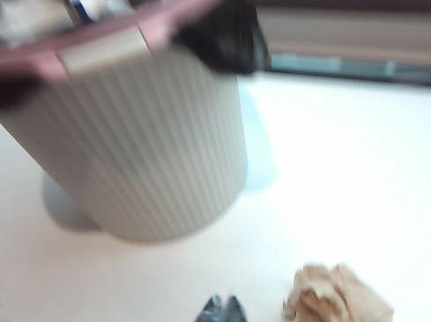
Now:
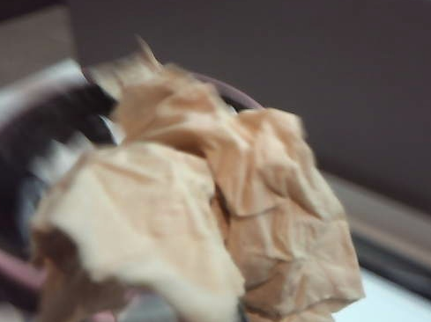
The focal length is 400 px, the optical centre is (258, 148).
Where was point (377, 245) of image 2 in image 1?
[375, 61]
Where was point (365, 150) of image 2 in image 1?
out of view
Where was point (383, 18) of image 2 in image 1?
out of view
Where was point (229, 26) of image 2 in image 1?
out of view
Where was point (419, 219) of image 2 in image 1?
[412, 18]
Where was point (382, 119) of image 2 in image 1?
out of view
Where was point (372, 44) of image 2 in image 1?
out of view
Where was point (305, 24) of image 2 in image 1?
out of view
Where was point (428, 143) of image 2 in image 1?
out of view
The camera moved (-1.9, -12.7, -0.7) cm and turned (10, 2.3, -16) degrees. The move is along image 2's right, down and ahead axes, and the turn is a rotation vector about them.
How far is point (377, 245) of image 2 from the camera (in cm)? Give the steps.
Same point in image 1: (375, 61)
Lens distortion: small
With the camera's turn undone = (375, 61) rotated by (-10, -2.3, 16) degrees = (366, 164)
Disparity in y = 164 - 245 = -81 px
Pixels from centre = 164 - 148 = 16 px
Depth = (focal length * move down - pixels from centre * move ahead) / disparity = (400 * (-12.7) - 16 * (-0.7)) / (-81) = (-5080 - (-11.2)) / (-81) = -5068.8 / (-81) = 62.6 cm
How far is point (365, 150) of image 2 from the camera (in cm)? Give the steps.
Same point in image 1: out of view, so can't triangulate
Depth by eye ≈ 62.0 cm
